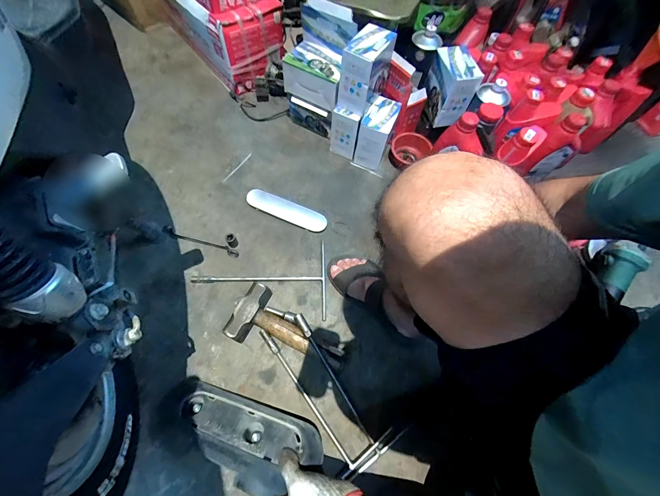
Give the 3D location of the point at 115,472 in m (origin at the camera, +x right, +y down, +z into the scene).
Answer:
(-0.284, 0.298, 0.377)

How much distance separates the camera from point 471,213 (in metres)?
0.18

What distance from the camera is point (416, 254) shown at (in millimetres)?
202

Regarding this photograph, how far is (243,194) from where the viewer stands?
2.605 ft

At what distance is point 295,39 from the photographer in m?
1.01

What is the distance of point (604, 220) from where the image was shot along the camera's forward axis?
1.076 feet

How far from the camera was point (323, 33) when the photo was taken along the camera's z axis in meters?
0.74

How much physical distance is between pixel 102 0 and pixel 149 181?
100.8 centimetres

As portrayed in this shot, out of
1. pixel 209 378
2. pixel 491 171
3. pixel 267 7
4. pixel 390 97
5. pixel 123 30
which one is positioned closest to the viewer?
pixel 491 171

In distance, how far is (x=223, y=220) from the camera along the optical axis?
2.417 feet

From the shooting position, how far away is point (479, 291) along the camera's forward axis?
0.677 feet

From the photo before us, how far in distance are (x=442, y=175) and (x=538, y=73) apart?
80.9cm

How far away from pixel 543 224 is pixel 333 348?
475mm

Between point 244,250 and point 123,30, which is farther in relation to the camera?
point 123,30

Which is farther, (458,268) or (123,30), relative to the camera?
(123,30)

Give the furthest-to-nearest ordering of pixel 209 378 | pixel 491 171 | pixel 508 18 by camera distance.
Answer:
pixel 508 18, pixel 209 378, pixel 491 171

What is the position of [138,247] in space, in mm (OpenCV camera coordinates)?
(-455, 0, 678)

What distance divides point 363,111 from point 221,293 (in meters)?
0.59

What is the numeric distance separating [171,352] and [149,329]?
6.8 cm

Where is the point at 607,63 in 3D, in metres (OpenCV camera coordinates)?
(0.760, -0.505, 0.779)

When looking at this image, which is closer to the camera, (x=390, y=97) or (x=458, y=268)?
(x=458, y=268)

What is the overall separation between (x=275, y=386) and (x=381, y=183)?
1.924 feet

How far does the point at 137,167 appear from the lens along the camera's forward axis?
0.77 metres
